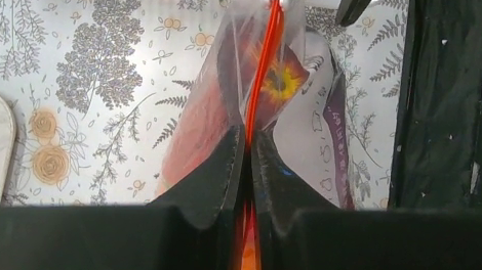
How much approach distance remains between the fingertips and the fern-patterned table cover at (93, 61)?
19.7 centimeters.
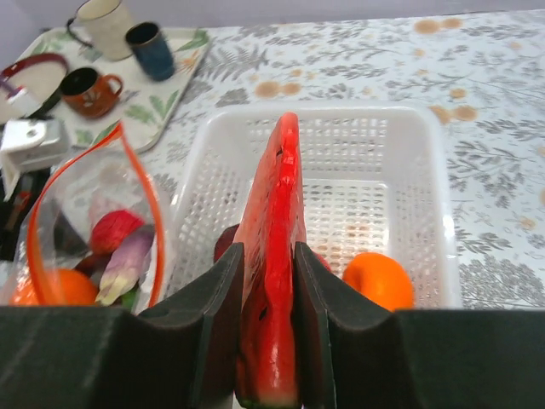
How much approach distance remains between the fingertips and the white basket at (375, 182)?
22.0 centimeters.
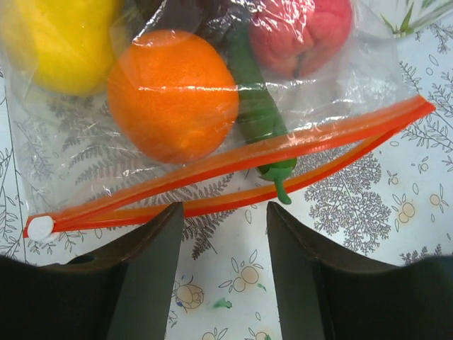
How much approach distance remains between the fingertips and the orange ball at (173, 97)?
3.9 centimeters.
